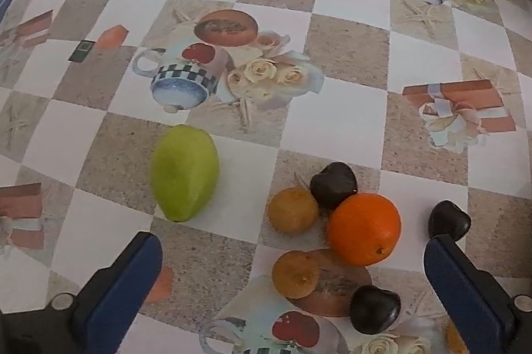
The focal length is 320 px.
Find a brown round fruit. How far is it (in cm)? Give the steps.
Location: (295, 275)
Endpoints: (271, 274), (319, 274)
Size in pixels = 319 − 271 = 48 px
Actual size ≈ 2.4 cm
Distance from the camera = focal length × actual size / size in pixels = 320 × 2.4 / 48 = 16.0 cm
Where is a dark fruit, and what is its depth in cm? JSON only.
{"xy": [375, 307], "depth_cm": 14.4}
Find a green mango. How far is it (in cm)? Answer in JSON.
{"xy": [183, 178], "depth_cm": 15.5}
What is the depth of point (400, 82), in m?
0.224
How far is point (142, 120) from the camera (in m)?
0.204
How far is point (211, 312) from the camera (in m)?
0.156
